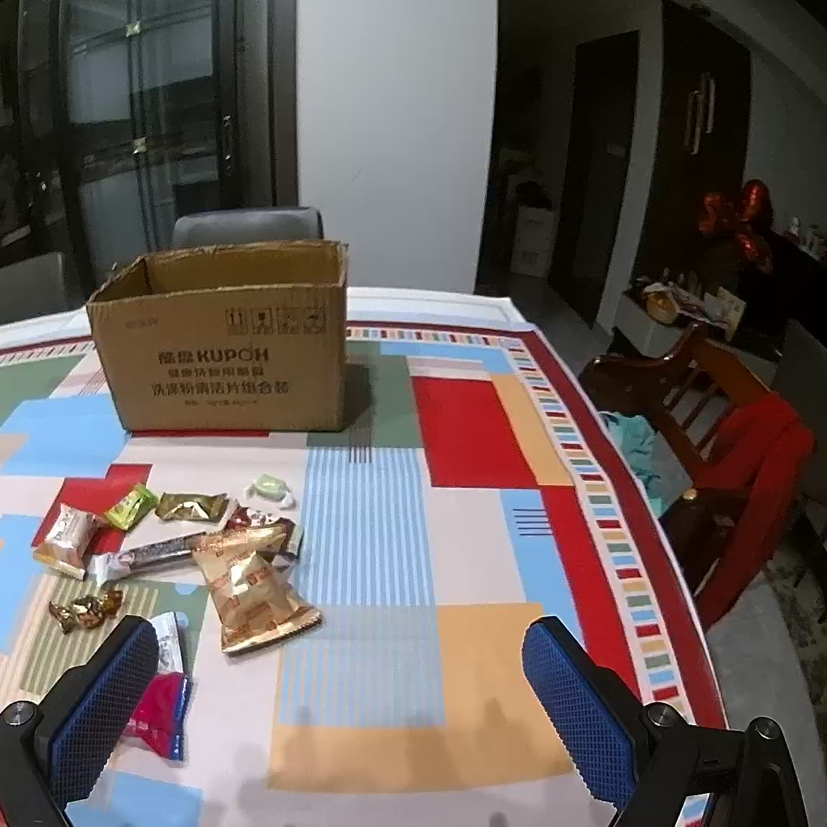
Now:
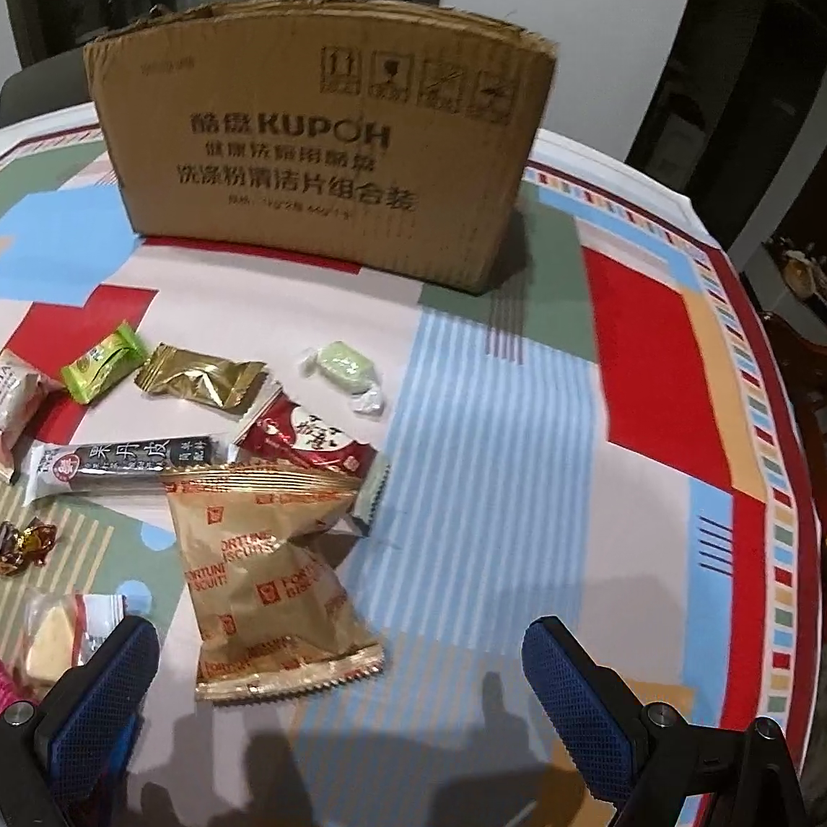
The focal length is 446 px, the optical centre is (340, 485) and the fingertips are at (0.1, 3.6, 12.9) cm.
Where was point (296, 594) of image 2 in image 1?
[265, 577]
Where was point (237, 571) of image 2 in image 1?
[235, 573]
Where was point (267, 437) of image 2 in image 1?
[236, 524]
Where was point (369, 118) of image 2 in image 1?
[256, 346]
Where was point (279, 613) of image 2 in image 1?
[259, 590]
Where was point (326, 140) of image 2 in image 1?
[235, 361]
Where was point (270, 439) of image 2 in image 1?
[238, 525]
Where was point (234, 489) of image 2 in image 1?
[227, 541]
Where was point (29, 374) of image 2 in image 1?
[87, 514]
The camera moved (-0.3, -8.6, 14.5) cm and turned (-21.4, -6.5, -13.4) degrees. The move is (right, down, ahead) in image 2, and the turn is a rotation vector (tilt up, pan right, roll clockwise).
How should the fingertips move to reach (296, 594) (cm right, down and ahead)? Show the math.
Same point in image 1: (265, 577)
Lens distortion: small
Corrected for the turn = (265, 577) rotated by (21.4, 6.5, 13.4) degrees = (317, 396)
Parallax in y = 396 - 594 = -198 px
Pixels from centre = 396 - 485 = -89 px
Depth = (focal length * move down - pixels from centre * move ahead) / parallax = (446 * (-8.6) - (-89) * 14.5) / (-198) = (-3835.6 - (-1290.5)) / (-198) = -2545.1 / (-198) = 12.9 cm
Right of the camera = (x - centre x) * depth / focal length = (296 - 340) * 12.9 / 446 = -1.3 cm
Down from the camera = (y - centre y) * depth / focal length = (594 - 485) * 12.9 / 446 = 3.2 cm
From the fingertips = (right, down, depth) - fingertips = (-1.3, 3.2, 12.9) - (0.1, 3.6, 12.9) = (-1.4, -0.4, 0.0) cm
Between the fingers? yes
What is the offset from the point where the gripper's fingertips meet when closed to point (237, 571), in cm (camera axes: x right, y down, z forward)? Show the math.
Same point in image 1: (235, 573)
Lens distortion: small
Corrected for the turn = (235, 573) rotated by (21.4, 6.5, 13.4) degrees = (289, 385)
Parallax in y = 385 - 571 = -186 px
Pixels from centre = 385 - 485 = -100 px
Depth = (focal length * move down - pixels from centre * move ahead) / parallax = (446 * (-8.6) - (-100) * 14.5) / (-186) = (-3835.6 - (-1450)) / (-186) = -2385.6 / (-186) = 12.8 cm
Right of the camera ~ -3.1 cm
Down from the camera ~ 2.6 cm
From the fingertips = (right, down, depth) - fingertips = (-3.1, 2.6, 12.8) - (0.1, 3.6, 12.9) = (-3.2, -1.0, -0.1) cm
Between the fingers? maybe
